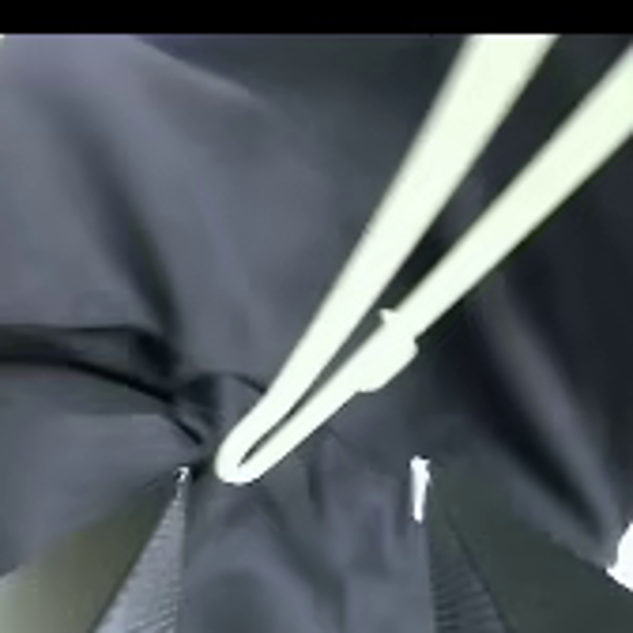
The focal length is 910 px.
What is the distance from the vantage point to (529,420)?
14.38 inches

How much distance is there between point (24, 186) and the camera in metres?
0.33

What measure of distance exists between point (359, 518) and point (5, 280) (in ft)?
0.55

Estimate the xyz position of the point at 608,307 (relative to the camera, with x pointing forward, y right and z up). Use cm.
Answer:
(36.0, 11.4, 0.4)

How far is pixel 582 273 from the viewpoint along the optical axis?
1.178ft

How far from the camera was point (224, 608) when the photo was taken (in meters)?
0.34

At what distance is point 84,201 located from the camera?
33.3 cm

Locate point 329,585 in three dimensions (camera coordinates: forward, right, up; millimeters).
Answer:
(356, 5, -107)

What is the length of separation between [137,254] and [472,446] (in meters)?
0.16

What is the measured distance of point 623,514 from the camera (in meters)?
0.37

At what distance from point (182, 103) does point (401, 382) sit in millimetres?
138

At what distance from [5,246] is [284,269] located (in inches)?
4.10

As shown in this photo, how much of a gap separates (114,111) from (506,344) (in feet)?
0.57

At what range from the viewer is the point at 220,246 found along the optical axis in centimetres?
34.2

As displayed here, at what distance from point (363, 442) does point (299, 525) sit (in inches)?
1.67

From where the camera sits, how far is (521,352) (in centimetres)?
36.3

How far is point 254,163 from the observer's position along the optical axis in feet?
1.12

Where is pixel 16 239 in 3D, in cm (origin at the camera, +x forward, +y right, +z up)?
(33.1, -11.0, 2.9)
